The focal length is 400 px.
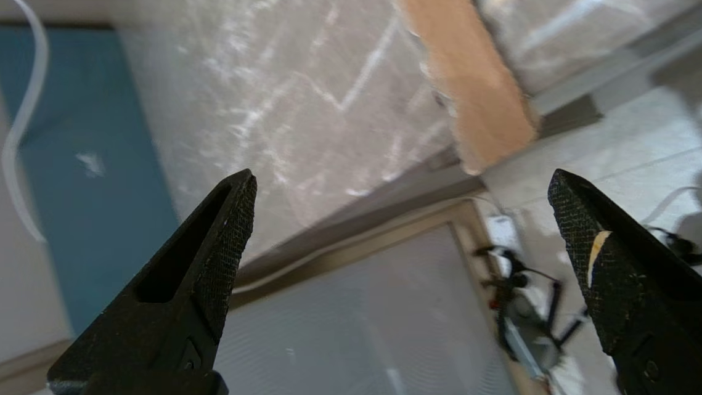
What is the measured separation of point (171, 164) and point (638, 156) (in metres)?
0.929

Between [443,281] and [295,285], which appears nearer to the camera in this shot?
[295,285]

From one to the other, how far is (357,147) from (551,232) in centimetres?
103.5

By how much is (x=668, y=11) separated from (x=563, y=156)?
1023mm

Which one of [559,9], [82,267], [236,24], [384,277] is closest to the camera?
[559,9]

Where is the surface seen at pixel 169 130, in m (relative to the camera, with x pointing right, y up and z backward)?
(-0.231, 0.086, -0.520)

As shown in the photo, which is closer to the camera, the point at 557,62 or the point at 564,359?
the point at 557,62

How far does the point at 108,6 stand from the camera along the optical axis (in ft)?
2.257

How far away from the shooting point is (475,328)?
1.187 m

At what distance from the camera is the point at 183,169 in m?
0.513

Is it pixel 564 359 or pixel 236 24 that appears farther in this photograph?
pixel 564 359

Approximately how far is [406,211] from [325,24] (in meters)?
0.903

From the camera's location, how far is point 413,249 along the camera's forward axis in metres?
1.139

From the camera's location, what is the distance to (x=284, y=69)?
0.730 ft

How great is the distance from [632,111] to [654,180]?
157mm

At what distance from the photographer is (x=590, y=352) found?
1050 millimetres

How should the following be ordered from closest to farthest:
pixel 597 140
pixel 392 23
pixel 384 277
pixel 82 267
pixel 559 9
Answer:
pixel 559 9 → pixel 392 23 → pixel 82 267 → pixel 597 140 → pixel 384 277

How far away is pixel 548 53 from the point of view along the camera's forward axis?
10.1 cm

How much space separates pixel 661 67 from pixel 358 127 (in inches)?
34.16

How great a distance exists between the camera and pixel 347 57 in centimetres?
17.2

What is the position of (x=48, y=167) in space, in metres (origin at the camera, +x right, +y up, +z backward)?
(-0.455, 0.045, -0.619)

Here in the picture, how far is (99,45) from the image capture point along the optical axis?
701mm

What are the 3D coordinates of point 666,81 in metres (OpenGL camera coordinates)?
(0.630, 0.233, -0.757)
